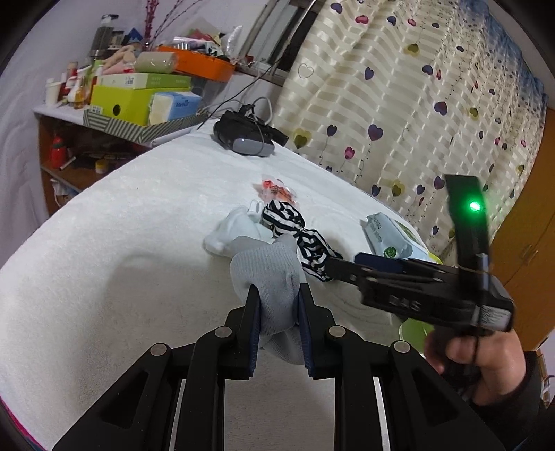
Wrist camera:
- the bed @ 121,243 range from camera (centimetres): 16.1
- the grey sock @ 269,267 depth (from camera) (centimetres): 11.9
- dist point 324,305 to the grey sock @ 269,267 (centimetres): 12.8
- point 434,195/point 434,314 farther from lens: point 434,195
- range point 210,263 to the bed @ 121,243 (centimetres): 9.1
